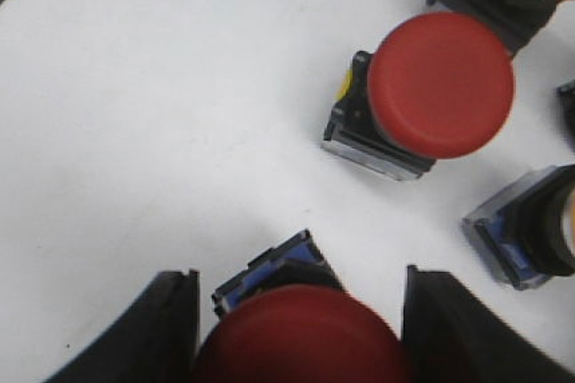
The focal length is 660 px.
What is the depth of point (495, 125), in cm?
16.9
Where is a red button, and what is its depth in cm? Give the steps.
Position in the image: (440, 77)
Endpoints: (367, 85), (512, 85)
Size in pixels = 512 - 367 = 145 px
Actual size ≈ 3.7 cm
Distance from the camera = focal length · actual size / size in pixels = 660 · 3.7 / 145 = 16.8 cm
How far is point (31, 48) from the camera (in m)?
0.23
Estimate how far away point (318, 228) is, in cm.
23.6
